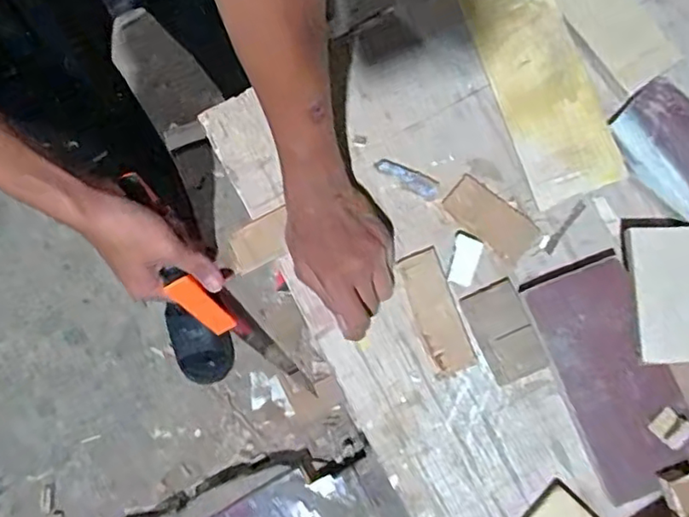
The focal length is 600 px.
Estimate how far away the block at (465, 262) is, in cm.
53.7
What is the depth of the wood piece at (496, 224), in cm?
55.0
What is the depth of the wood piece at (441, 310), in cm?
53.5
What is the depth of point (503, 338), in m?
0.530
